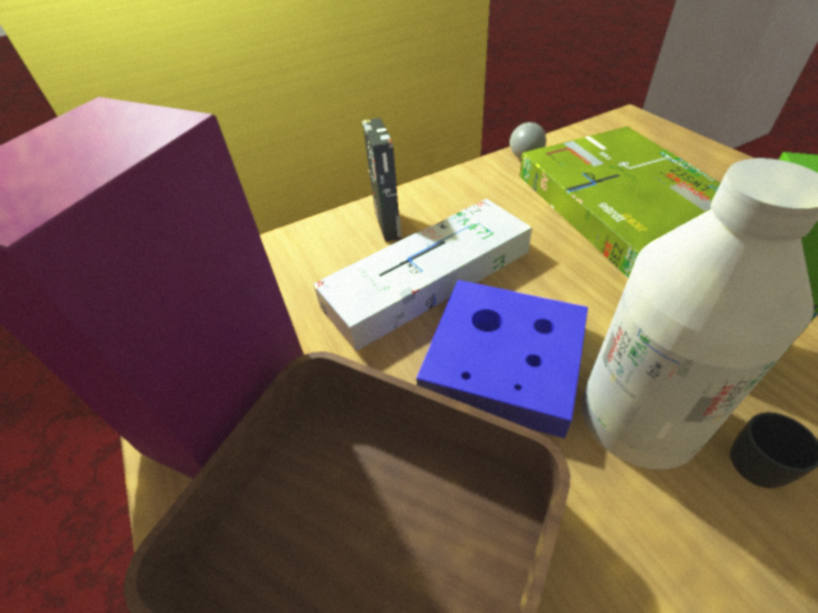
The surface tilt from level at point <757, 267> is 58°.
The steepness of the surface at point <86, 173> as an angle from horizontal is 0°.
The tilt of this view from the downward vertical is 44°.
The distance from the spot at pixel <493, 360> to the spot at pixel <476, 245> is 9.9 cm.
